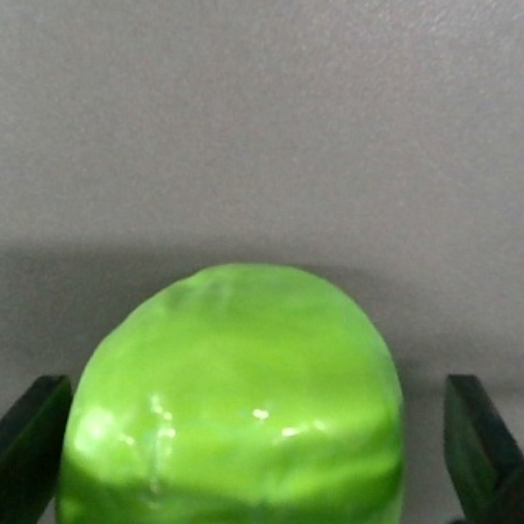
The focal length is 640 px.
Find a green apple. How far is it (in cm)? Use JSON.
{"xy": [234, 434], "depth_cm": 10.7}
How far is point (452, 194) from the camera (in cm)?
17.2
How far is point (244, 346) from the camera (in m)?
0.12
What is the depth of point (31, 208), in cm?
17.1
